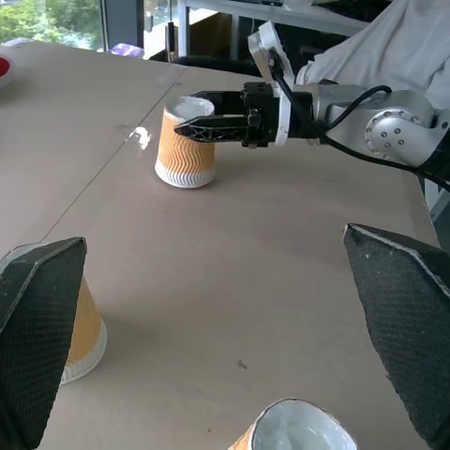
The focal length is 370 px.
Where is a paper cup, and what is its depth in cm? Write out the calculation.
Position in the image: (186, 159)
Edges: (185, 97), (185, 187)
Span in the image = 187 - 97 = 90 px
Physical span ≈ 10.6 cm
Distance from the camera = focal length × physical span / span in the image = 370 × 10.6 / 90 = 43.6 cm
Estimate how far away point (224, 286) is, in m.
0.34
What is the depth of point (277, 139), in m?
0.37
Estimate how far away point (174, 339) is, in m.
0.30
